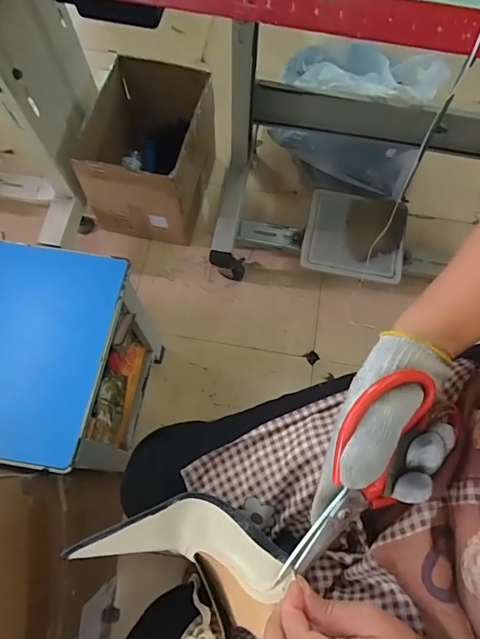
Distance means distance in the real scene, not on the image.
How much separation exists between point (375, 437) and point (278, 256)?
89.7 centimetres

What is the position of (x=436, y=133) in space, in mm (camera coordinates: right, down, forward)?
(460, -438, 963)

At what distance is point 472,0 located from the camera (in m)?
0.436

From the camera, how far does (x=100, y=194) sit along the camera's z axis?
1017 mm

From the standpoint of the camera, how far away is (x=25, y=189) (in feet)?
3.869

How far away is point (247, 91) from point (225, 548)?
0.902 metres

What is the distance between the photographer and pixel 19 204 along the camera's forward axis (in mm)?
1234

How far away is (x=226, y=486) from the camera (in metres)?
0.395

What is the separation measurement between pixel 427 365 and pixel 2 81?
858mm

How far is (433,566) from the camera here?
297mm

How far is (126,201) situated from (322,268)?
1.717ft

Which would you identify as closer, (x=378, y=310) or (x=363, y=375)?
(x=363, y=375)

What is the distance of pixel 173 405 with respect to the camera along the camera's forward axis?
39.63 inches

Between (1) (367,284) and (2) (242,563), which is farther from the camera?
(1) (367,284)

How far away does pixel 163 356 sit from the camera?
1.050 m

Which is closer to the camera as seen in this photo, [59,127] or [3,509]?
[3,509]

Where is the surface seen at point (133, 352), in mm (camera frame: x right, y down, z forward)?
(-236, 72, 909)

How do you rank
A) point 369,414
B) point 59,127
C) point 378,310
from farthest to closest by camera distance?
1. point 378,310
2. point 59,127
3. point 369,414

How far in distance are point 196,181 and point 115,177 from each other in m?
0.237

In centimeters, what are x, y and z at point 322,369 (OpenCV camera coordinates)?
(21.3, 13.0, 106.0)

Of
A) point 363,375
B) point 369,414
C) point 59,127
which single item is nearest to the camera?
point 369,414

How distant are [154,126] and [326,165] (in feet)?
1.695

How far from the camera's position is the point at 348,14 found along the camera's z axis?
0.424 metres
